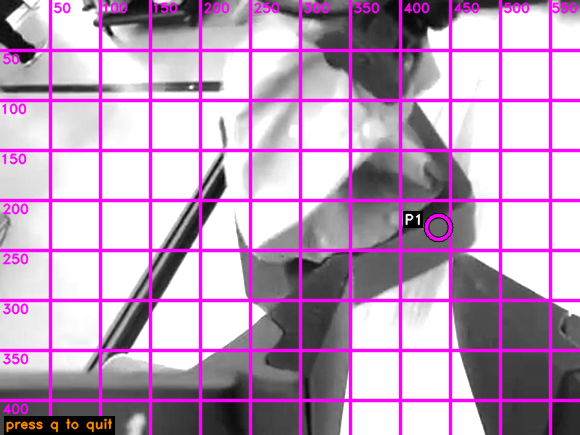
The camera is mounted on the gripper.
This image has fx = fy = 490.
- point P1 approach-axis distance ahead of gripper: 0.230 m
